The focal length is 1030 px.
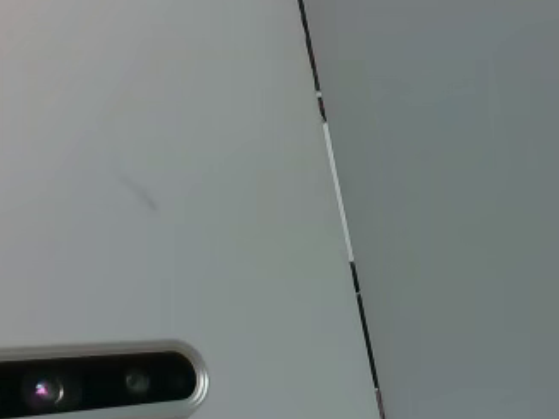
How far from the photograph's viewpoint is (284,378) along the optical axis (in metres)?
0.864

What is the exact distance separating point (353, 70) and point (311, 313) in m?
0.207

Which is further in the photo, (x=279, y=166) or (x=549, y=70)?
(x=279, y=166)

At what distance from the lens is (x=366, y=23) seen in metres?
0.821

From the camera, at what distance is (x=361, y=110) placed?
0.846 meters

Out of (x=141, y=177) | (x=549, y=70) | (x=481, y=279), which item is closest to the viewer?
(x=549, y=70)

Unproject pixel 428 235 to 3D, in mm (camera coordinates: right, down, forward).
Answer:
(113, 19, 785)

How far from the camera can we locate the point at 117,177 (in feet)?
2.725

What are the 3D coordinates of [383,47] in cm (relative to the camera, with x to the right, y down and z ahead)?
(8.1, -12.6, 80.2)

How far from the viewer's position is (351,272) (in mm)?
897

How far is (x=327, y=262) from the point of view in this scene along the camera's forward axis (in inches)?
35.03

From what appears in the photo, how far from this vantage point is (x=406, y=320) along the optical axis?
2.740ft

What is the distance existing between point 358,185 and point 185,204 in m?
0.144

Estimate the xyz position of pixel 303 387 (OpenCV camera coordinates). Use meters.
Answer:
(0.020, 0.150, 0.869)

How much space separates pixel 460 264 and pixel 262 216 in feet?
0.633

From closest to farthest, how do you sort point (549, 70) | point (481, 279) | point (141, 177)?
point (549, 70), point (481, 279), point (141, 177)

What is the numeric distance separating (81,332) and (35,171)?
0.126m

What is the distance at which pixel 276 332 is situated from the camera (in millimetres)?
866

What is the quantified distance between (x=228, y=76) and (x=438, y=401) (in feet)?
1.047

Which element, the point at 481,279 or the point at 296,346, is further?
the point at 296,346

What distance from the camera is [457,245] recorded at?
754 millimetres

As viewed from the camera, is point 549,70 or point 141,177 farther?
point 141,177

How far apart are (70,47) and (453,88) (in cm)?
30.3
